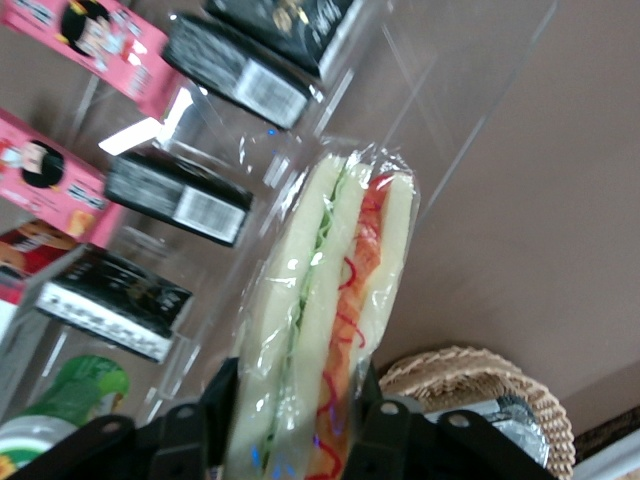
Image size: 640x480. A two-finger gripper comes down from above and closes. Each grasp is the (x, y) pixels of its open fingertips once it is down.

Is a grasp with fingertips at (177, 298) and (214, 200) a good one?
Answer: No

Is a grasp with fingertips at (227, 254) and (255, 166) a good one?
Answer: Yes

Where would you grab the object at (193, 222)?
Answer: [[176, 230], [208, 149]]

